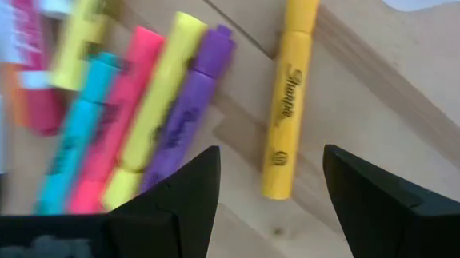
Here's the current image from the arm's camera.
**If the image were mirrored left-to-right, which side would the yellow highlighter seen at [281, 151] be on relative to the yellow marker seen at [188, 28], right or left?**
left

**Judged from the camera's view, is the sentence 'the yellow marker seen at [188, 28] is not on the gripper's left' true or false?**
false

